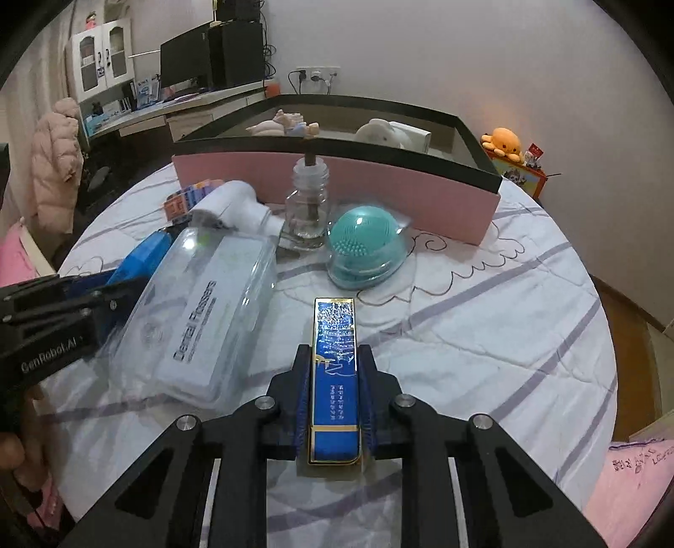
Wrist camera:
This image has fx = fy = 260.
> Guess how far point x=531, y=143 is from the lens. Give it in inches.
32.8 in
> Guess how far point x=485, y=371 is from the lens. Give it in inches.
4.4 in
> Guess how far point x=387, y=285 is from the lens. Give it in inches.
5.9 in
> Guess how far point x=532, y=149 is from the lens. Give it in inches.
32.9 in
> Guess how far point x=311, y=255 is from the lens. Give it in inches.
6.5 in
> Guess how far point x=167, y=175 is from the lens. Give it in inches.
10.0 in
